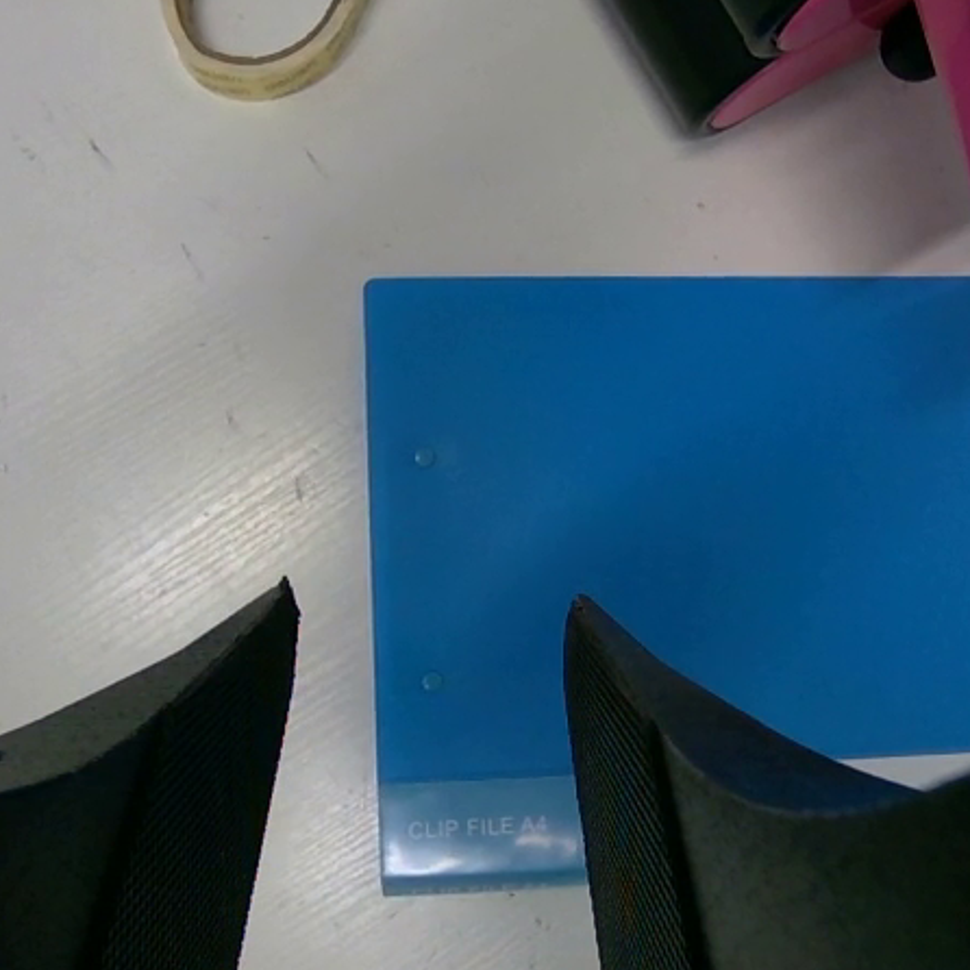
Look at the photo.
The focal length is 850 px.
The forward distance from the fingertips along the tool axis to the blue clip file at (723, 525) is 134 millimeters.
The off-center distance of the tape roll at (266, 25) from the gripper centerline is 78 millimeters to the left.
Seen from the wrist camera, the blue clip file at (723, 525) is offset from the fingertips by 111 millimeters to the right.
